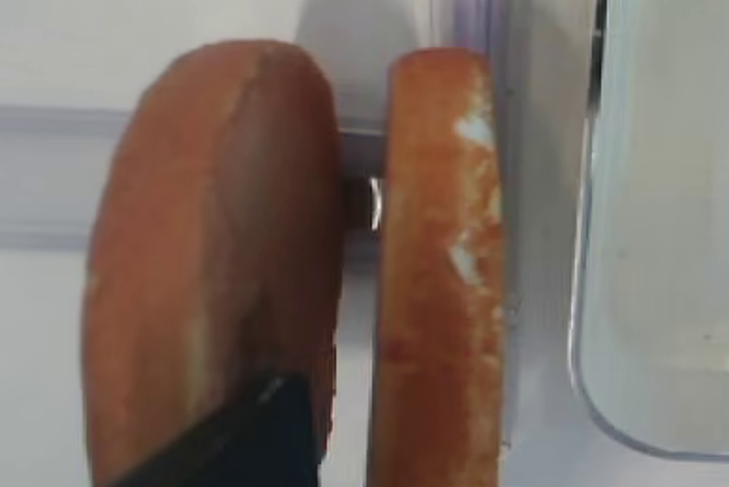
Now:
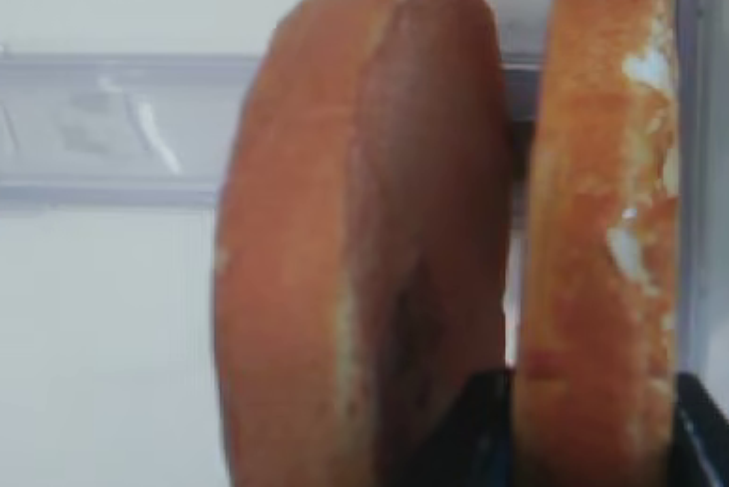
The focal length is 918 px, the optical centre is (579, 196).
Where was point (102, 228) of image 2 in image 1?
out of view
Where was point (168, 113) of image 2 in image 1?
[14, 164]
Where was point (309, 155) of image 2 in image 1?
[171, 199]
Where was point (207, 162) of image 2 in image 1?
[51, 210]
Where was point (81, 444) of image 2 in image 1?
out of view
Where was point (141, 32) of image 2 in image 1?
out of view
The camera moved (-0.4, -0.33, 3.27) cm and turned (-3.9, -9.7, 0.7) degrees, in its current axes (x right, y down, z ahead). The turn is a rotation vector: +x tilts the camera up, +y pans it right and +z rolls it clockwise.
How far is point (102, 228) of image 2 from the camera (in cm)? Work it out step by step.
Match in image 1: out of view, so can't triangulate
Depth ≈ 21.6 cm
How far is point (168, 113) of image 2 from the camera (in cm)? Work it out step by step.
Match in image 1: (14, 164)
Lens distortion: too large to triangulate
Depth ≈ 20.1 cm
